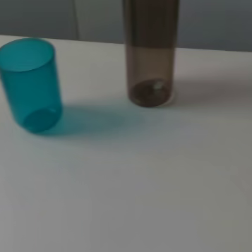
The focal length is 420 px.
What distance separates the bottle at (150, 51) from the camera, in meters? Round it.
0.51 m

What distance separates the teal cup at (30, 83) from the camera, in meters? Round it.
0.49 m

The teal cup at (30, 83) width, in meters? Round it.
0.06 m

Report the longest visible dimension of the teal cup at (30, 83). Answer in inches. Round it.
4 in

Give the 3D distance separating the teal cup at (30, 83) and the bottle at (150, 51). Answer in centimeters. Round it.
15 cm

